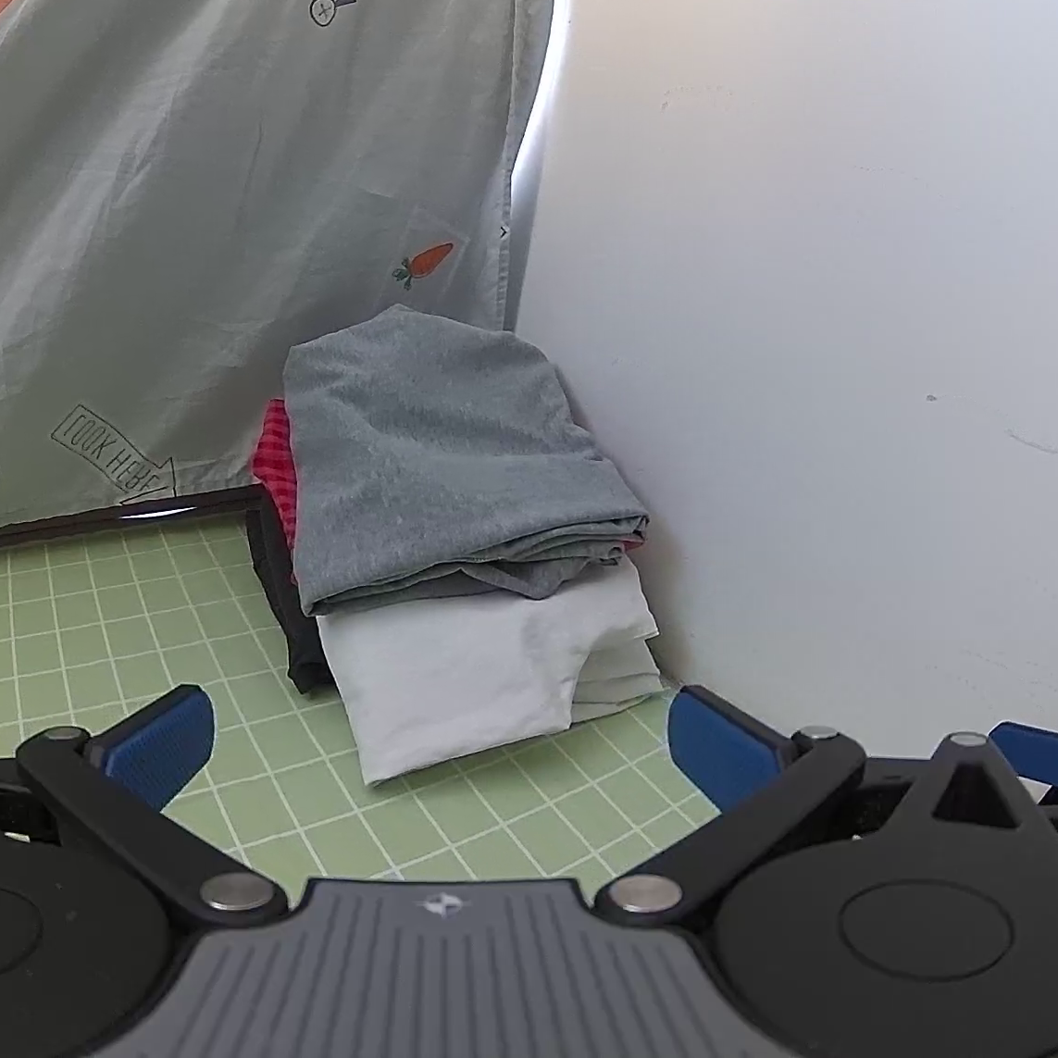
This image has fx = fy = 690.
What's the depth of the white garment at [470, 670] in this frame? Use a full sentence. The depth of the white garment at [470, 670] is 42.4 centimetres.
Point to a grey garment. [442, 457]
